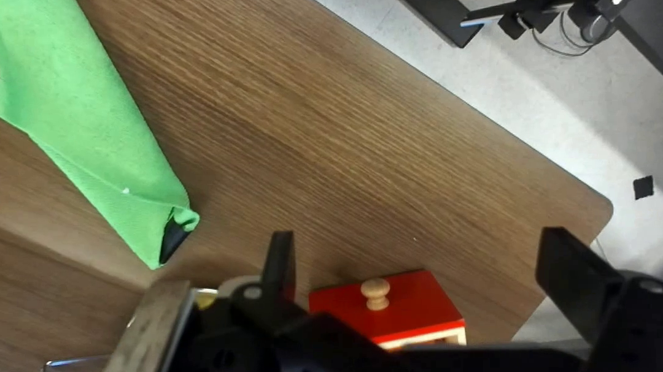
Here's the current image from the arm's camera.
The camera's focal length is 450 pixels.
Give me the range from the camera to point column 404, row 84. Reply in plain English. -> Estimated at 370 mm.
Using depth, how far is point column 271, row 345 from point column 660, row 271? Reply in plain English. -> 1548 mm or so.
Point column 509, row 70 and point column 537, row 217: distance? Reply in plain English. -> The distance is about 793 mm.
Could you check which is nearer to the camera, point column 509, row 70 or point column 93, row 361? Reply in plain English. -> The nearer one is point column 93, row 361.
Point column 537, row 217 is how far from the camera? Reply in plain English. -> About 409 mm from the camera.
